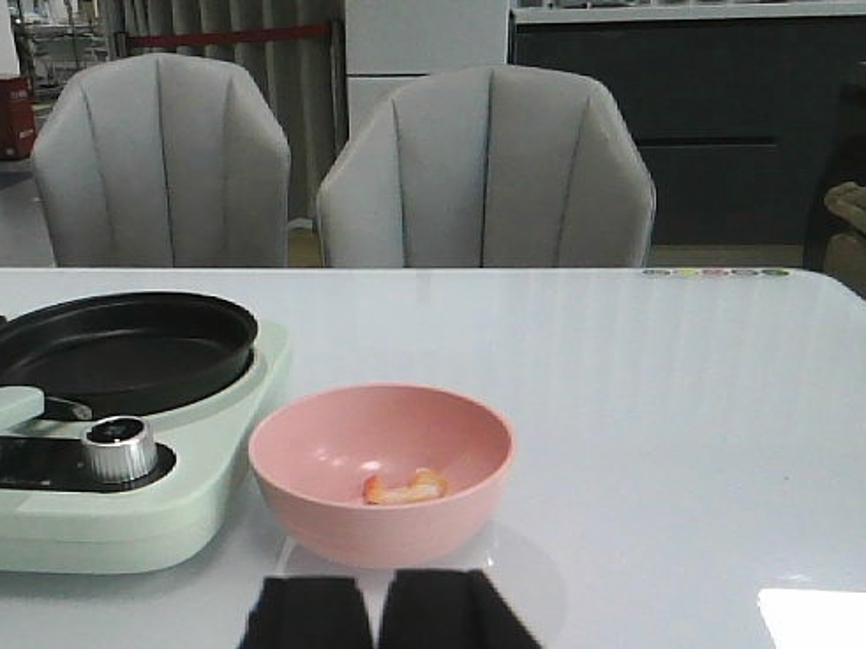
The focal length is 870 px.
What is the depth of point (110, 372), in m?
0.524
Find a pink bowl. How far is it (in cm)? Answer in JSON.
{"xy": [314, 450], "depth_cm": 47.1}
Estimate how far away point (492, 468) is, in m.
0.435
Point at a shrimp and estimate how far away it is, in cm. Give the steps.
Position in the image: (427, 485)
Edges: (365, 494), (445, 481)
Apparent size = √((445 - 365)² + (494 - 481)²) = 81 px
True size ≈ 4.3 cm
Depth = focal length × true size / apparent size = 870 × 4.3 / 81 = 46.2 cm
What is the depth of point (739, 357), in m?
0.665
